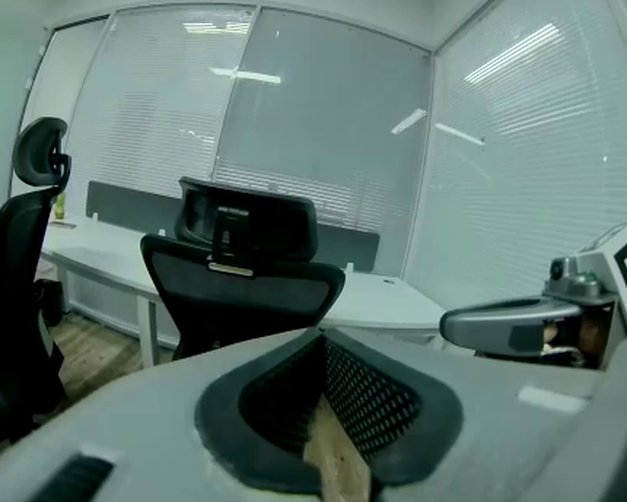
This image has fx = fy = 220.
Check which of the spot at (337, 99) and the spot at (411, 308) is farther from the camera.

spot at (337, 99)

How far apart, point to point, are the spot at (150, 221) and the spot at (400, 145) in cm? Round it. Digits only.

162

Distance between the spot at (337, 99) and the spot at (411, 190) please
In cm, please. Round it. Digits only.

75

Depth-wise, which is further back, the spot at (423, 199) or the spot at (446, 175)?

spot at (423, 199)

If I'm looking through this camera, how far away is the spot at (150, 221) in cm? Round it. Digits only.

116

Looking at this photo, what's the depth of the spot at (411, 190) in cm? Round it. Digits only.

131

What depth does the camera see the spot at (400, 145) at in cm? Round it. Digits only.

125

